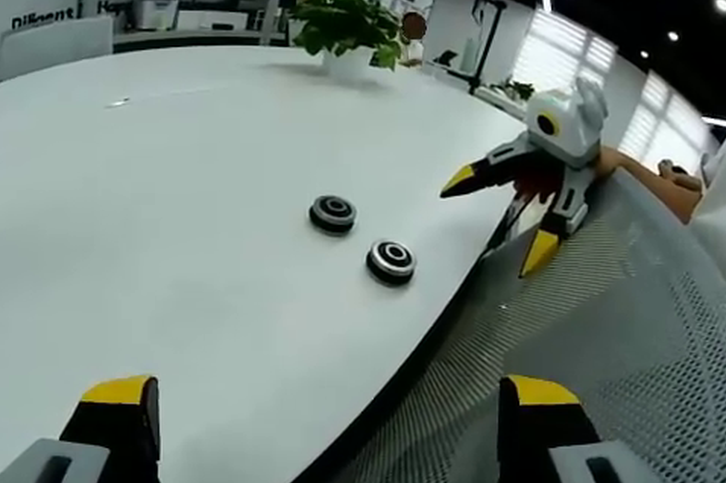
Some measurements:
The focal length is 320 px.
Input: Which is the more distant of the plant at <344, 23> and the small metal wheel at <391, 263>?
Output: The plant sits farther back.
Input: Planning a pinch grasp on the small metal wheel at <391, 263>: how wide is it? Roughly is fine.
Output: That'd be about 4 centimeters.
